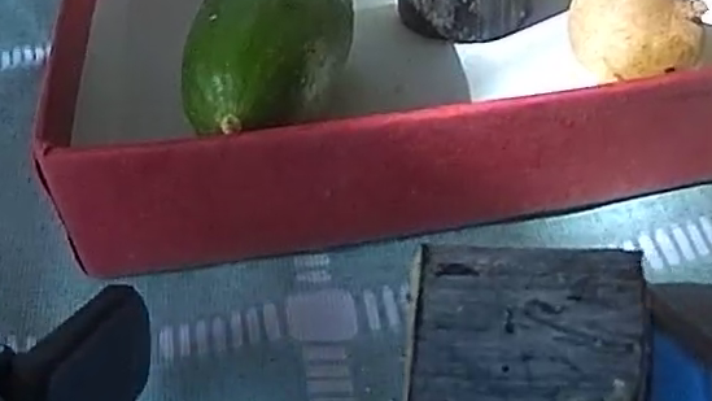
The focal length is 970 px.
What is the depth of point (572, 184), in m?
0.182
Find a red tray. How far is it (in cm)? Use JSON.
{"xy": [348, 171], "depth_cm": 17.0}
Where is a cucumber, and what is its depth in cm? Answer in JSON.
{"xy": [269, 43], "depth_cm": 17.3}
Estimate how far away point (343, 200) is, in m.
0.175
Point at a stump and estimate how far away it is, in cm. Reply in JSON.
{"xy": [528, 347], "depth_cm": 12.3}
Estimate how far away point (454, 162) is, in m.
0.173
